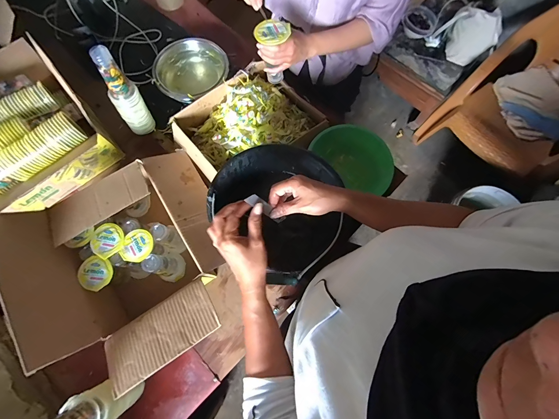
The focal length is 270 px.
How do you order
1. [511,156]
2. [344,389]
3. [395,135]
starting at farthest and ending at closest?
[395,135], [511,156], [344,389]

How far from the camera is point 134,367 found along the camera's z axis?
1.666ft

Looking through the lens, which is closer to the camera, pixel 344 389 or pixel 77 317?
pixel 344 389

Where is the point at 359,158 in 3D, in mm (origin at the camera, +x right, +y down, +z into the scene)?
(231, -147, 778)

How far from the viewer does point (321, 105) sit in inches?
34.52

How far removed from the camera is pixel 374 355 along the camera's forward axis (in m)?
0.236

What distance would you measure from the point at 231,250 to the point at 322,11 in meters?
0.589

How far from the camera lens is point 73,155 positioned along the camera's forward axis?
2.131ft

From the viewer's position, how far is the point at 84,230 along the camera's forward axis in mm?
600

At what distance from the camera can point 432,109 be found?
143.9cm

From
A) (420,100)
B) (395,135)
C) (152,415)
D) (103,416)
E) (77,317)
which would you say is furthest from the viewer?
(395,135)

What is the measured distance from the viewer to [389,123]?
1.619 meters

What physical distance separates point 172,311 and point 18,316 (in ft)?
0.842

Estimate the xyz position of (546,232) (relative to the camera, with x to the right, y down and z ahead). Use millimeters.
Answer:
(221, 19, 223)

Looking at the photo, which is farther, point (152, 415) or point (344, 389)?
point (152, 415)

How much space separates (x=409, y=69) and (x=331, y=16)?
3.090ft

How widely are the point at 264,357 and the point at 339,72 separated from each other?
752 millimetres

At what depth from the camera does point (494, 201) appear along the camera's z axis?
1.212 metres

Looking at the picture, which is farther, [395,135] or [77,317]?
[395,135]

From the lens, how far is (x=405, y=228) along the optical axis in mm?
329

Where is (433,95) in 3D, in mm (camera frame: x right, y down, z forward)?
(792, -590, 1383)

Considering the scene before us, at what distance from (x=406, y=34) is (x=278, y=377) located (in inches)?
64.52

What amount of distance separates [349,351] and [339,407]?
0.045 meters
